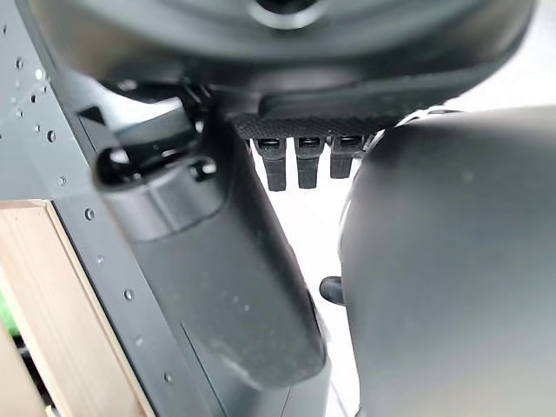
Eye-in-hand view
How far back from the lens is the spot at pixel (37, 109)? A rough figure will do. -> ~28 centimeters.
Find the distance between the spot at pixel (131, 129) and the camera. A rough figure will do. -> ~6 centimeters.
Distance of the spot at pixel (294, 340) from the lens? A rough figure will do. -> ~9 centimeters.
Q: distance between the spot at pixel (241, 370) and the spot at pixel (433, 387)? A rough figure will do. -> ~7 centimeters.
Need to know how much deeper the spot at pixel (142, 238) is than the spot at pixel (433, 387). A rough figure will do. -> ~3 centimeters.
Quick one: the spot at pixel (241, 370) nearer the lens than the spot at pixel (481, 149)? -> No.
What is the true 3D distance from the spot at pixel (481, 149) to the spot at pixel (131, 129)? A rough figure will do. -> ~7 centimeters.
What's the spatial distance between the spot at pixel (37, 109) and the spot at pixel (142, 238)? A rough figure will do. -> ~33 centimeters.
